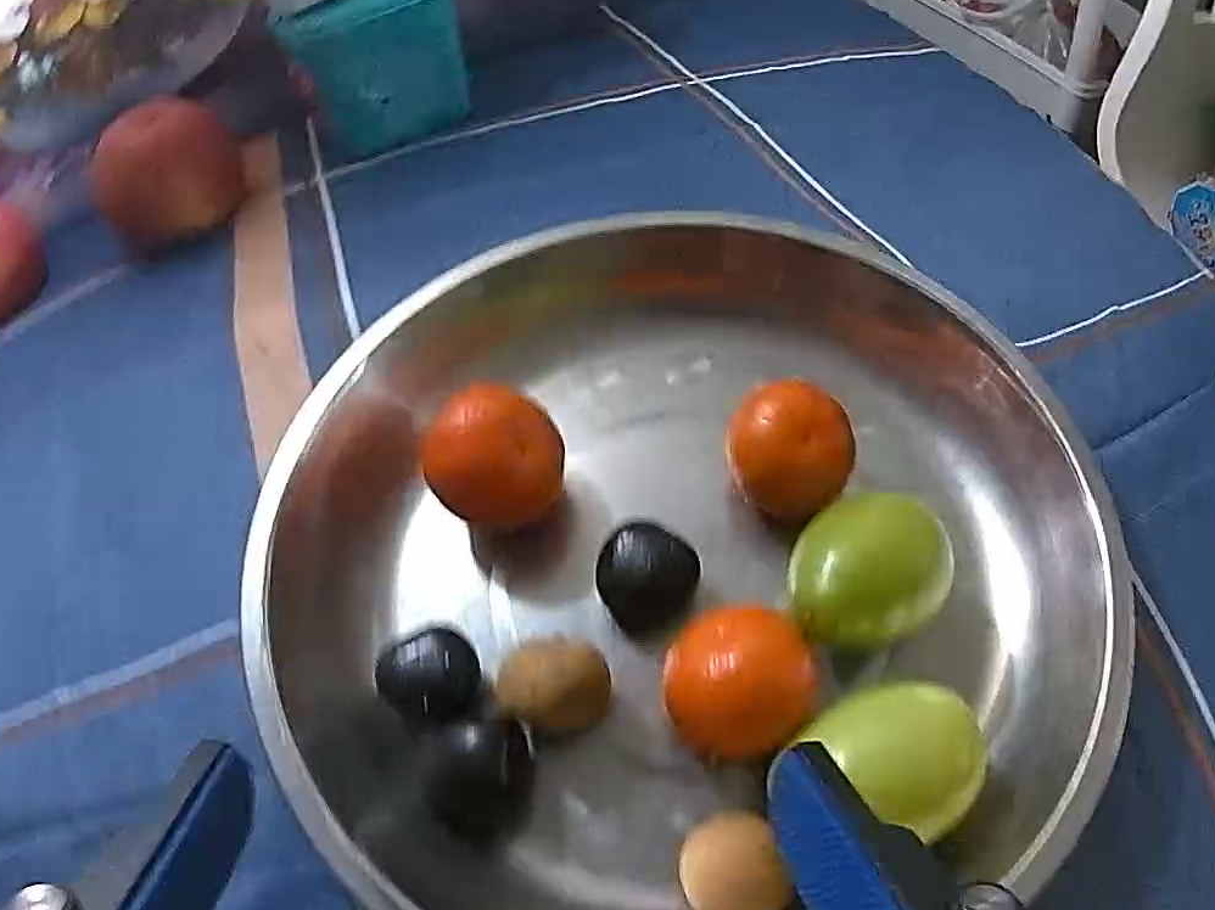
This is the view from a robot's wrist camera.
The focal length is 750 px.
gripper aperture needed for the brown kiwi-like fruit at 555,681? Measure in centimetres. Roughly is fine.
Something like 3 centimetres.
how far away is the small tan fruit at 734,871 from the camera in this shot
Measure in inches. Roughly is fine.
6 inches, roughly.
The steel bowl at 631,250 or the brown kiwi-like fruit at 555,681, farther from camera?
It's the steel bowl.
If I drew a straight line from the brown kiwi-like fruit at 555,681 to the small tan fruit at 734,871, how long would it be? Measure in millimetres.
61 millimetres or so.
